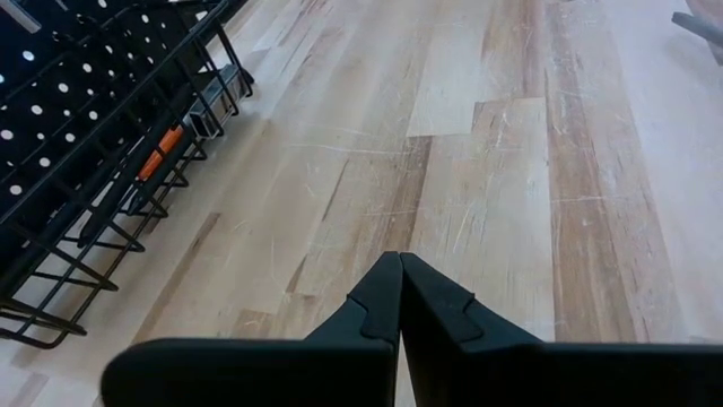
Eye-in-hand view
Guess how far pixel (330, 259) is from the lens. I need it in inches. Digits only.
8.1
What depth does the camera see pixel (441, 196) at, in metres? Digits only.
0.210
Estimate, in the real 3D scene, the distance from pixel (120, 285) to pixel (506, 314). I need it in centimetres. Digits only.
24.0
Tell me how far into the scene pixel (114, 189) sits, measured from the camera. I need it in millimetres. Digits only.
254
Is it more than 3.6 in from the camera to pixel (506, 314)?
yes
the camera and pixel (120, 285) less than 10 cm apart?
no
